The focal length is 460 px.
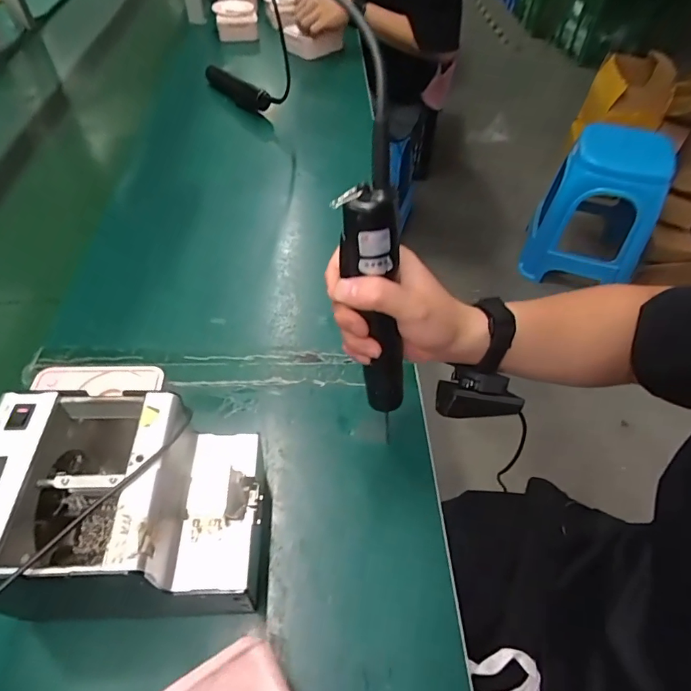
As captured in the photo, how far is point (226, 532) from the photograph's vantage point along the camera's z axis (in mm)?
346

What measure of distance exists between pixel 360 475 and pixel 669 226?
5.924 ft

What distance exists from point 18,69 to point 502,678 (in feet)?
4.91

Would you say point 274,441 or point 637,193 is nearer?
point 274,441

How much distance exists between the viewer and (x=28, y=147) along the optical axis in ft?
2.73

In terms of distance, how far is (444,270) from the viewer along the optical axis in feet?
5.40

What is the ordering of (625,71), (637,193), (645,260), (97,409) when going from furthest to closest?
(625,71), (645,260), (637,193), (97,409)

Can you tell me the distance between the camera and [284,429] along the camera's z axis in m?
0.49

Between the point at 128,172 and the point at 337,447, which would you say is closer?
the point at 337,447

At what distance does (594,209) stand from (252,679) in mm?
1902

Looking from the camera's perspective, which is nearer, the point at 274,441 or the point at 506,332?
the point at 506,332

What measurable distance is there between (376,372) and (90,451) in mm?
242

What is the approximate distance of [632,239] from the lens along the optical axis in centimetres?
149.0

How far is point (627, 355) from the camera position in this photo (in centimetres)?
41.7

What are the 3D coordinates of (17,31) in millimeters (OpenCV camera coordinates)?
(-793, -760, 1112)

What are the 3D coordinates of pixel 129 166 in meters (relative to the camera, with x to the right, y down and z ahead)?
(-0.428, -0.354, 0.908)

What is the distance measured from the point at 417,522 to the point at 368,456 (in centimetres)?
8.8

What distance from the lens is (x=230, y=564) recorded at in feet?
1.09

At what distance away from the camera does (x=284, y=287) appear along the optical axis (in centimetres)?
61.7

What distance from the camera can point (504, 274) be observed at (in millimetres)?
1696

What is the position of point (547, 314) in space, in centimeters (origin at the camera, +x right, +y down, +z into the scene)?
(18.5, -2.9, 41.6)

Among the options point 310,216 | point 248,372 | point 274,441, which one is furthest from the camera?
point 310,216

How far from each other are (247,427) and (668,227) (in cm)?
185.7
